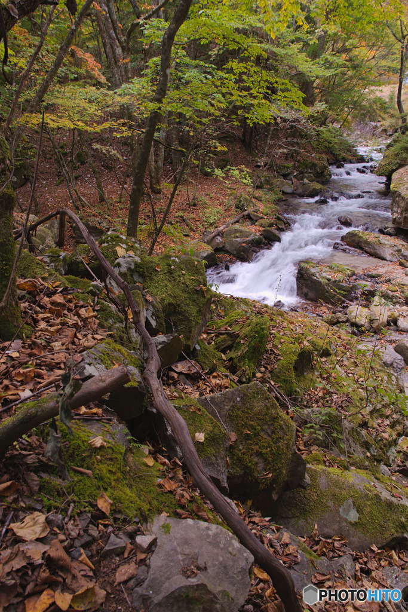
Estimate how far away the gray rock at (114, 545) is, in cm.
159.8
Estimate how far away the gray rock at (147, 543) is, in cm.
170.0
